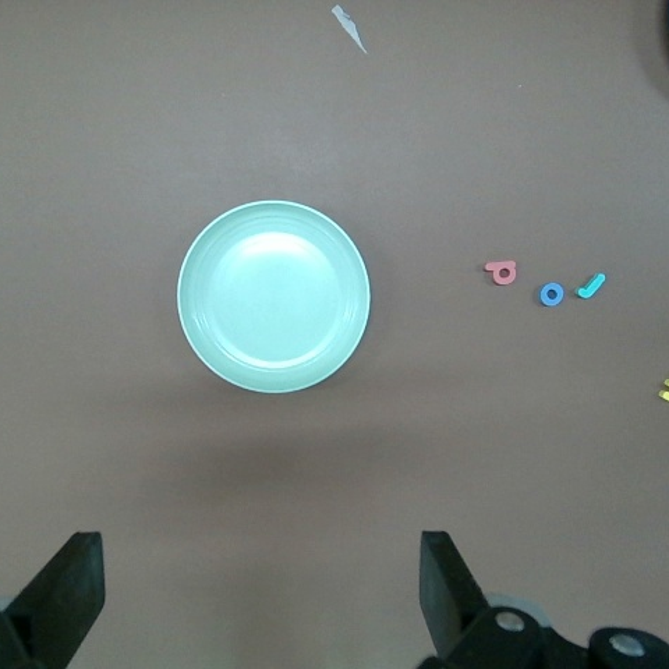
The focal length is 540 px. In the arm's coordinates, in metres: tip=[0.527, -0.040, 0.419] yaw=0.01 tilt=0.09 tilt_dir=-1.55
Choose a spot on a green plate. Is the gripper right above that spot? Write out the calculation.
Green plate: at (272, 282)
Going straight down, the gripper lands at: (286, 327)
Error right in the picture ~ -0.014 m
Error up in the picture ~ 0.048 m
Picture right, in the arm's axes = (cos(yaw), sin(yaw)) = (cos(0.01), sin(0.01)) = (1.000, 0.010)
Picture up, in the arm's axes = (-sin(yaw), cos(yaw)) = (-0.010, 1.000)
Move = error right * picture right + error up * picture up = -0.014 * (1.000, 0.010) + 0.048 * (-0.010, 1.000) = (-0.014, 0.048) m
New position = tip + move = (0.527, -0.040) + (-0.014, 0.048) = (0.513, 0.008) m
Length of the move = sqrt((-0.014)**2 + 0.048**2) = 0.050 m
Lined up (within 0.02 m)? 0.050 >= 0.02, so no
